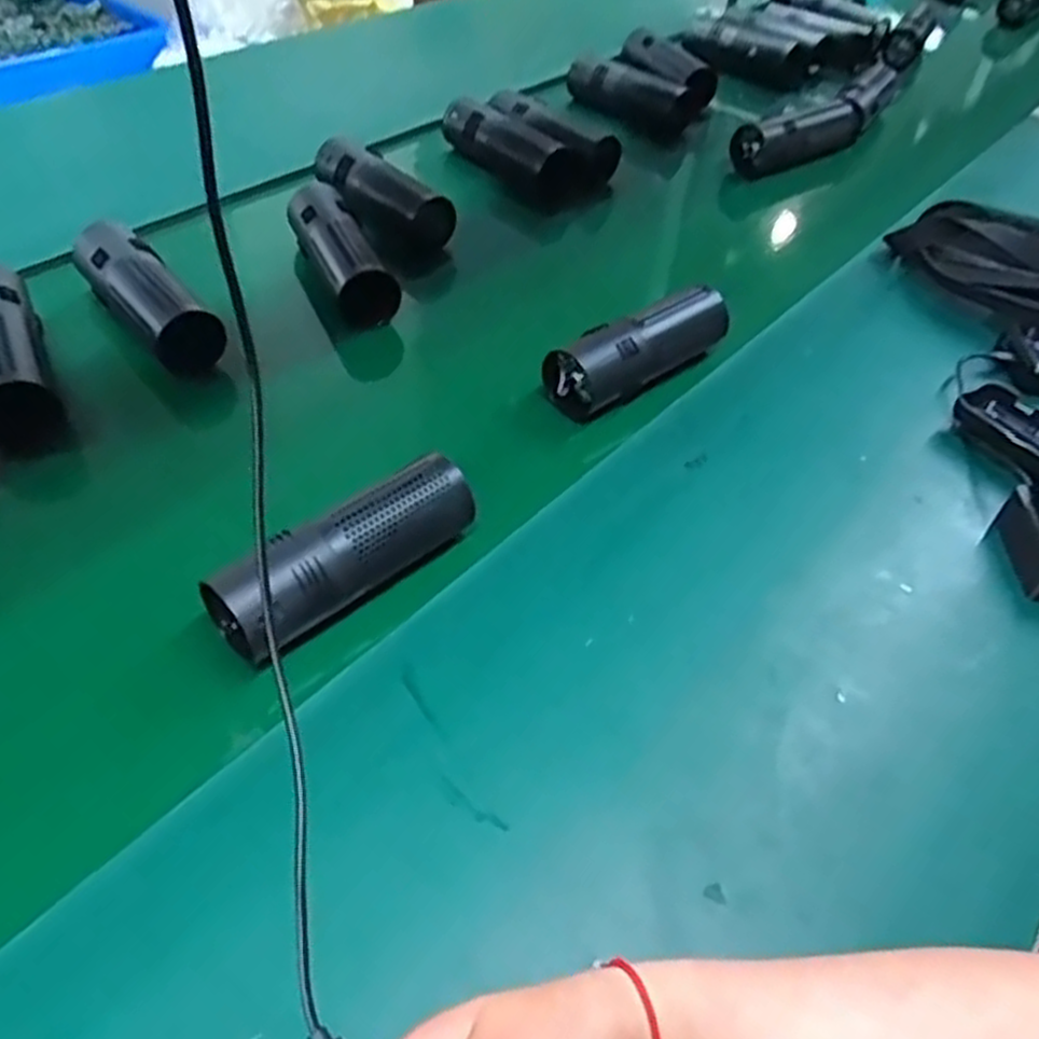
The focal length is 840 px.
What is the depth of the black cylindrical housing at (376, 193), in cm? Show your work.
Edges: (316, 153), (449, 238)
Real size ≈ 16.0 cm
Size in pixels = √((449 - 316)² + (238 - 153)²) = 158 px
Depth = focal length · real size / size in pixels = 840 · 16.0 / 158 = 85.1 cm
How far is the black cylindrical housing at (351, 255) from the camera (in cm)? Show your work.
Edges: (296, 191), (387, 323)
Real size ≈ 14.6 cm
Size in pixels = √((387 - 296)² + (323 - 191)²) = 160 px
Depth = focal length · real size / size in pixels = 840 · 14.6 / 160 = 76.7 cm
